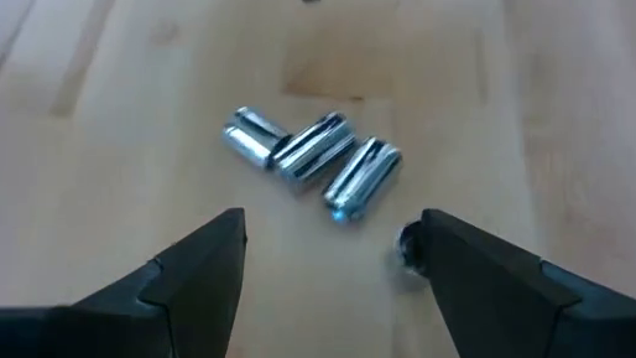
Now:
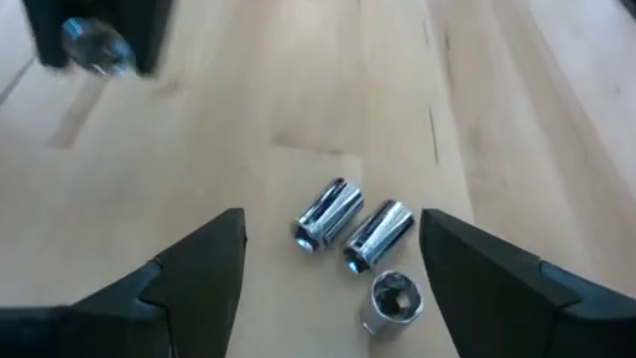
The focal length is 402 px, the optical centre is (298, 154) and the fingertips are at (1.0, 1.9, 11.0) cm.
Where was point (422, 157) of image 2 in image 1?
[464, 98]
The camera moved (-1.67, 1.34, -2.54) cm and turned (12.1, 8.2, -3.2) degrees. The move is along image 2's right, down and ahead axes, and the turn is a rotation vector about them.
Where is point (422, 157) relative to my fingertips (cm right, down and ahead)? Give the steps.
In image 1: (464, 98)
Lens distortion: small
Corrected for the turn = (464, 98) rotated by (-12.1, -8.2, 3.2) degrees = (400, 191)
Shift in y = 191 - 157 = 34 px
Pixels from centre = 191 - 154 = 37 px
Depth = (focal length × move down - pixels from centre × move ahead) / shift = (402 × 1.34 - 37 × (-2.54)) / 34 = (538.68 - (-93.98)) / 34 = 632.66 / 34 = 18.6 cm
Right of the camera = (x - centre x) × depth / focal length = (422 - 298) × 18.6 / 402 = 5.7 cm
Down from the camera = (y - centre y) × depth / focal length = (157 - 154) × 18.6 / 402 = 0.1 cm
Offset = (right, down, depth) - fingertips = (5.7, 0.1, 18.6) - (1.0, 1.9, 11.0) = (4.7, -1.8, 7.6) cm
Between the fingers? no
